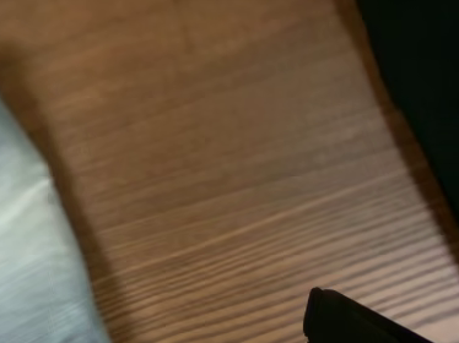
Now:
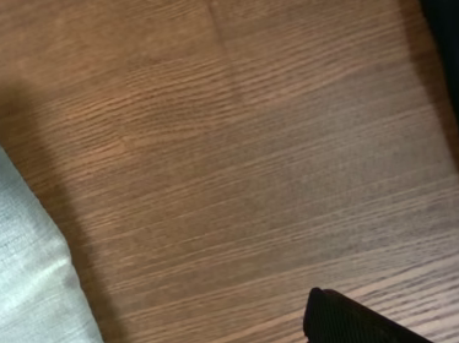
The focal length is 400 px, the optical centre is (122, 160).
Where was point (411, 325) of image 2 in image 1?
[342, 236]
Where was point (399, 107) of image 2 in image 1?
[328, 53]
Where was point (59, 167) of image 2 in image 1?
[43, 109]
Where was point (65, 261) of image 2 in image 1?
[47, 182]
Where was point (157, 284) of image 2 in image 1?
[125, 205]
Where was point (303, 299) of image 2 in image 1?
[249, 216]
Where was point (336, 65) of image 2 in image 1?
[274, 19]
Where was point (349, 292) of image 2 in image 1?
[288, 210]
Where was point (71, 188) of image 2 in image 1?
[53, 126]
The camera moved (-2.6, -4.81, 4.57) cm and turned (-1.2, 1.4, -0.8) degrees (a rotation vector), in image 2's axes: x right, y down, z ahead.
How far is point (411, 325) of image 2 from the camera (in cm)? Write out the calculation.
Same point in image 1: (342, 236)
Lens distortion: small
Without the rotation = (342, 236) rotated by (1.2, -1.4, 0.8) degrees = (328, 229)
Parallax in y = 229 − 325 = -96 px
Pixels from centre = 229 − 160 = 69 px
Depth = (focal length × move down − pixels from centre × move ahead) ÷ parallax = (400 × (-4.81) − 69 × 4.57) ÷ (-96) = (-1924 − 315.33) ÷ (-96) = -2239.33 ÷ (-96) = 23.3 cm
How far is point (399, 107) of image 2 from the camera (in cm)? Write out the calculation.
Same point in image 1: (328, 53)
Lens distortion: small
Without the rotation = (328, 53) rotated by (1.2, -1.4, 0.8) degrees = (318, 48)
Parallax in x = 318 − 399 = -81 px
Pixels from centre = 318 − 122 = 196 px
Depth = (focal length × move right − pixels from centre × move ahead) ÷ parallax = (400 × (-2.6) − 196 × 4.57) ÷ (-81) = (-1040 − 895.72) ÷ (-81) = -1935.72 ÷ (-81) = 23.9 cm
